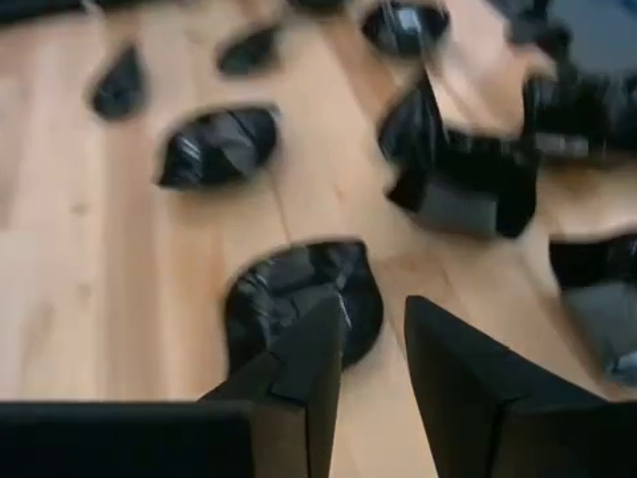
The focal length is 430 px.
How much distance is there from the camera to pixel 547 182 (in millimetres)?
302

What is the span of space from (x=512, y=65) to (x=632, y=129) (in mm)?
129

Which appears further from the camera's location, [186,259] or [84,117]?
[84,117]

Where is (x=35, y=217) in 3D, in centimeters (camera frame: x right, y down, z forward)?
(-21.5, -1.7, 33.2)

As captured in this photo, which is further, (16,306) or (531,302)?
(16,306)

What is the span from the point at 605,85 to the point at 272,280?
0.291 m

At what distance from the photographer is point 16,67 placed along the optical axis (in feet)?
1.507

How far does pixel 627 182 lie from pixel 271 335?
270 millimetres

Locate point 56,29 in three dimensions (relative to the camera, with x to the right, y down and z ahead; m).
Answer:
(-0.297, -0.237, 0.497)

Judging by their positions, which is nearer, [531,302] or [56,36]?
[531,302]

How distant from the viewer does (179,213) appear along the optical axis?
0.320m

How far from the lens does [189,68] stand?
1.403 feet

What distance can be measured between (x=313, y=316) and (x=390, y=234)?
206 mm

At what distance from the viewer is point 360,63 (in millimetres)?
408

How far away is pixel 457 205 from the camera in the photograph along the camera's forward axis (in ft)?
0.955

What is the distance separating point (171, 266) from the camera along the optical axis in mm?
293

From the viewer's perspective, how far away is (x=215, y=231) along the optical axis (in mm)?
306
